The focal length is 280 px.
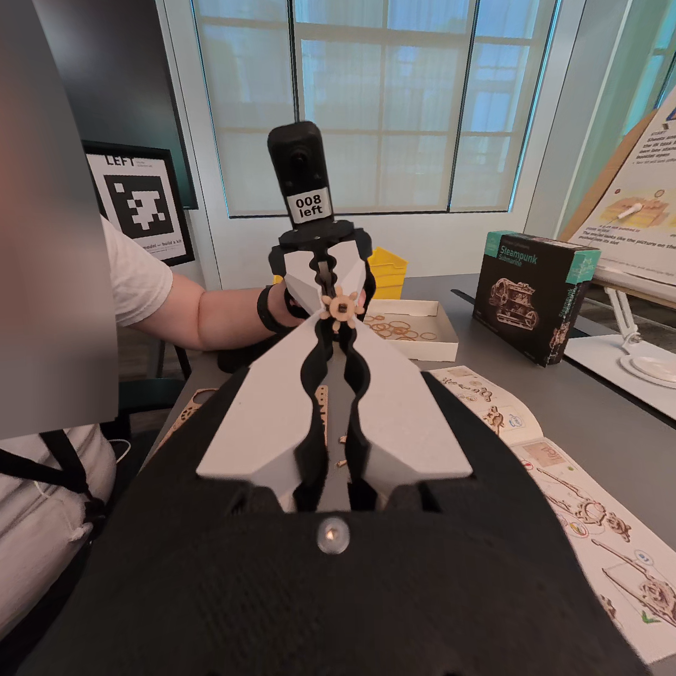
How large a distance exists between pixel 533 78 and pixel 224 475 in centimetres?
400.7

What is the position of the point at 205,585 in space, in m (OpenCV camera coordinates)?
(-0.021, 0.039, 0.044)

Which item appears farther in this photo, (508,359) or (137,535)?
(508,359)

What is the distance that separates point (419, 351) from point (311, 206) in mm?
276

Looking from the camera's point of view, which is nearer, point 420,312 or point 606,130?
point 420,312

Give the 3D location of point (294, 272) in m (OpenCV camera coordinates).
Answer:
(-0.033, -0.049, 0.213)

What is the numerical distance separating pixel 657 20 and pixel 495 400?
401.7 cm

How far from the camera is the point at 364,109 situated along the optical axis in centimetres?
255.3

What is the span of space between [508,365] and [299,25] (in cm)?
315.0

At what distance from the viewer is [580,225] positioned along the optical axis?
1.451 feet

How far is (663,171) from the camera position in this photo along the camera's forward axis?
0.358m

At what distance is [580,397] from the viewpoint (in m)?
0.369

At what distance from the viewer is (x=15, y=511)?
25.9cm

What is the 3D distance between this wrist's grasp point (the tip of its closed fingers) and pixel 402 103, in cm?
327.0

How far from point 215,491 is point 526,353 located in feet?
1.698

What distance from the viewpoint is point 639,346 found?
18.36 inches

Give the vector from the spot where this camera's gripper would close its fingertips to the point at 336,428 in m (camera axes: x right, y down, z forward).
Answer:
(0.000, 0.118, 0.175)

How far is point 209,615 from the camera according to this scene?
0.136 feet

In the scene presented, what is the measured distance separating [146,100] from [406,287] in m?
1.284

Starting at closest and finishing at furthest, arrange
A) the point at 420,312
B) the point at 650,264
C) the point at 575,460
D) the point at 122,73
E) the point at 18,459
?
the point at 18,459 < the point at 575,460 < the point at 650,264 < the point at 420,312 < the point at 122,73

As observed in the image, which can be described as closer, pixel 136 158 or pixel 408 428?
pixel 408 428

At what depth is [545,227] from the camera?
2.931 m

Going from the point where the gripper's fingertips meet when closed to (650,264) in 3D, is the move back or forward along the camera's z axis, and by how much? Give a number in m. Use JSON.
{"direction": "forward", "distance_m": 0.192}

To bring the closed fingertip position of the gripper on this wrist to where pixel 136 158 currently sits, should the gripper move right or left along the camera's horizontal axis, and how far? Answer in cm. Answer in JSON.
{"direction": "left", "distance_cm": 52.1}

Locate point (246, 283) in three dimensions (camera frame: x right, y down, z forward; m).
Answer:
(-0.945, -0.568, 2.945)

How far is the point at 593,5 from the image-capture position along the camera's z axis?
233.2 cm

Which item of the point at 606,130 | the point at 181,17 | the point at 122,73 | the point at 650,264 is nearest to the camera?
the point at 650,264
